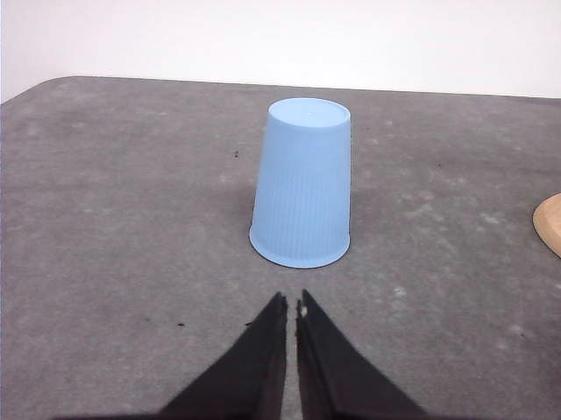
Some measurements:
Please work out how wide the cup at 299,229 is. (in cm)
Roughly 6.8 cm
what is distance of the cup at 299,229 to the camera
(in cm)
Roughly 28.6 cm
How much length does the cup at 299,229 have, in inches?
Roughly 4.9 in
